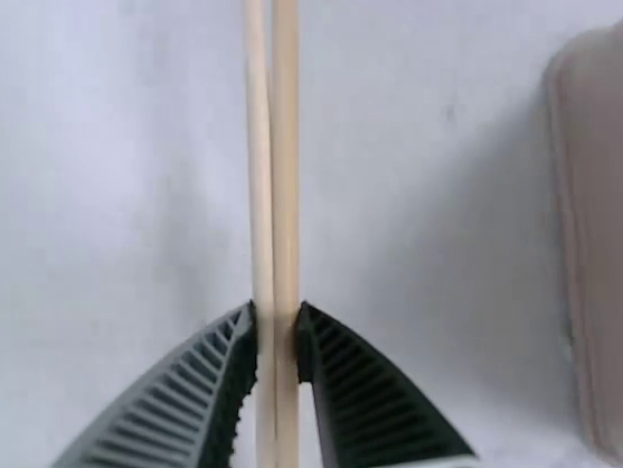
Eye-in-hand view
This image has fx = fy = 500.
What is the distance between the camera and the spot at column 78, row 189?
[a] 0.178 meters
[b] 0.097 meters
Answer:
[a]
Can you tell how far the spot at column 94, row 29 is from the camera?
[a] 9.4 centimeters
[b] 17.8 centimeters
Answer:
[b]
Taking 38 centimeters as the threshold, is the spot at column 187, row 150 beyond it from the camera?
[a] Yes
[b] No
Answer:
[b]
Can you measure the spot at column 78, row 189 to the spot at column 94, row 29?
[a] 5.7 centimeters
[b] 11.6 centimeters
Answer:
[a]
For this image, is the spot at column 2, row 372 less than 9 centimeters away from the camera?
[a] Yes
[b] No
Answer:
[b]
